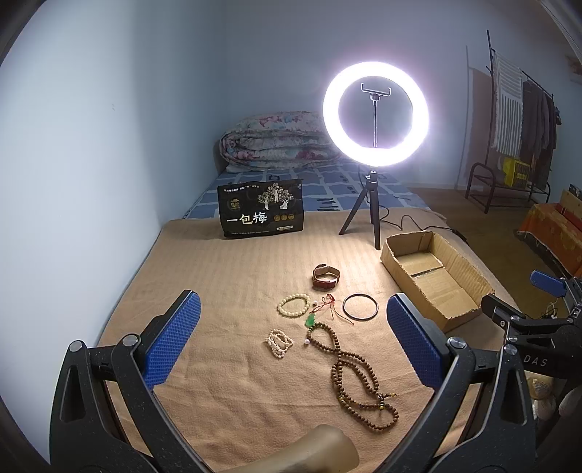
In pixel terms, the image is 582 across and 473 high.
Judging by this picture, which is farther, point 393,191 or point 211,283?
point 393,191

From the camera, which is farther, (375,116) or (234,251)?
(234,251)

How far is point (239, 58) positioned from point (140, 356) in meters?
1.85

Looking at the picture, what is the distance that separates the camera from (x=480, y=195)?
1.68m

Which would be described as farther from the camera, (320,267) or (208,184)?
(208,184)

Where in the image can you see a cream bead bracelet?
(293,305)

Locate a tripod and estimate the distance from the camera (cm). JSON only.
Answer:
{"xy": [375, 116], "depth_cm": 45.2}

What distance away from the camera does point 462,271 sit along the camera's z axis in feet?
1.31

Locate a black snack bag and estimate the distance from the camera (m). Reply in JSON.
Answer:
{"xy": [261, 207], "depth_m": 0.611}

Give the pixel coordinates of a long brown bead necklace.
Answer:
(358, 382)

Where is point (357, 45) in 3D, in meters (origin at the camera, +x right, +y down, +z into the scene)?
(0.503, -1.412, 1.233)

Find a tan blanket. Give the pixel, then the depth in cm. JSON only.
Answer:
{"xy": [226, 277], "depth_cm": 48.9}

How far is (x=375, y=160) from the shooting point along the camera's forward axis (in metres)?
0.51

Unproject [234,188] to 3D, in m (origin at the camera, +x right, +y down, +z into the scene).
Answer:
(-0.156, -0.110, 0.583)

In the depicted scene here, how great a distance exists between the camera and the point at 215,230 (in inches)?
26.28

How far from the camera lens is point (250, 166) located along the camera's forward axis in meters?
1.23

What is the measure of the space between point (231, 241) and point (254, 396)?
0.43 meters

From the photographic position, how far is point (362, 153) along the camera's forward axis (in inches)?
19.75

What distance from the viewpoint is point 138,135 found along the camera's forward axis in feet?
1.63

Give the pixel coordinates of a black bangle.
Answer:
[360,307]

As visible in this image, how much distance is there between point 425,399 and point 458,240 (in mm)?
532

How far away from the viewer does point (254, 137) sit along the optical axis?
1160 mm

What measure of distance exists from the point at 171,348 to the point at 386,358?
1.123ft
